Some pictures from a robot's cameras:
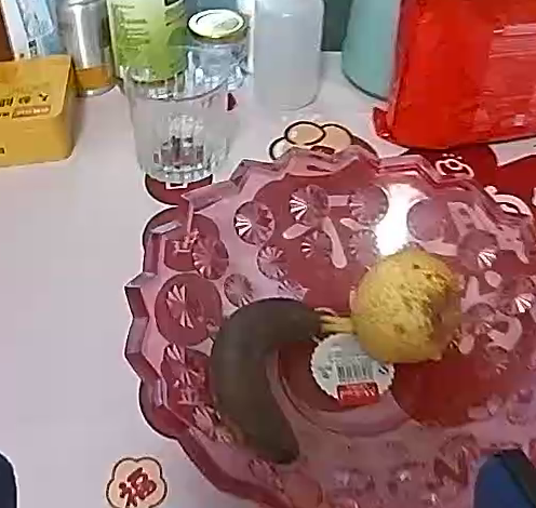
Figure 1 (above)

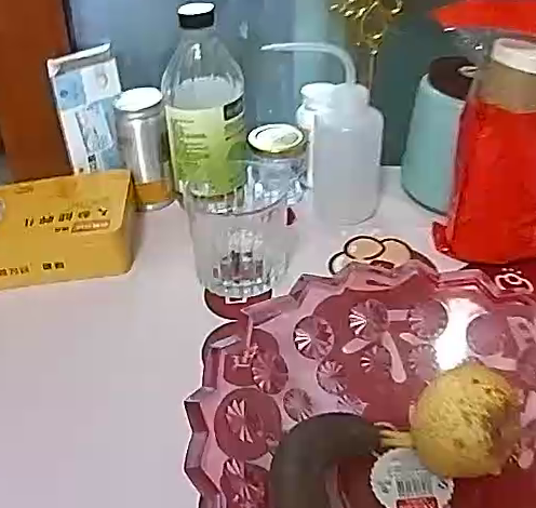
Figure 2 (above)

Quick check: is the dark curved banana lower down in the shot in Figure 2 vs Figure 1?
Yes.
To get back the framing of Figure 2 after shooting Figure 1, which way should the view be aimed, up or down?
Up.
